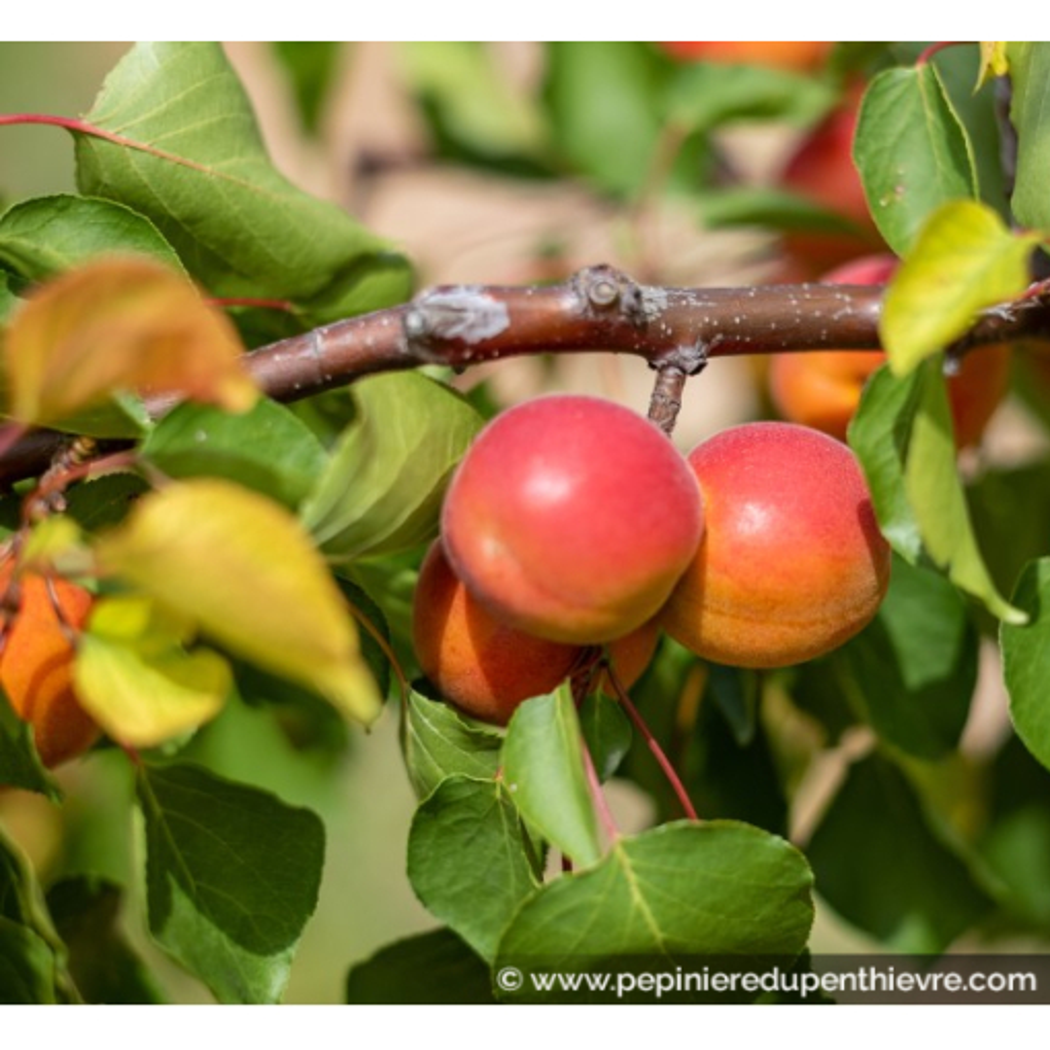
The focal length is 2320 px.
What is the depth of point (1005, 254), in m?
0.407
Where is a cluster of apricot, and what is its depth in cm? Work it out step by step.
Pixel: (641, 552)
Edges: (418, 581), (876, 523)
Span in the image = sqrt((876 - 418)**2 + (581 - 523)**2) = 462 px
Physical span ~ 8.8 cm
Distance from the camera = focal length * physical span / span in the image = 2320 * 8.8 / 462 = 44.2 cm
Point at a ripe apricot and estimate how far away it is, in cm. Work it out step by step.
Pixel: (571, 519)
Edges: (443, 511), (701, 528)
Span in the image = sqrt((701 - 443)**2 + (528 - 511)**2) = 259 px
Physical span ~ 4.7 cm
Distance from the camera = focal length * physical span / span in the image = 2320 * 4.7 / 259 = 42.1 cm
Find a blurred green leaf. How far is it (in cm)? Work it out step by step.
Pixel: (225, 188)
Edges: (106, 81), (377, 307)
Span in the image = sqrt((377 - 106)**2 + (307 - 81)**2) = 353 px
Physical span ~ 7.7 cm
Distance from the camera = focal length * physical span / span in the image = 2320 * 7.7 / 353 = 50.6 cm
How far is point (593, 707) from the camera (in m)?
0.459
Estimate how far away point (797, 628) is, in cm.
45.1
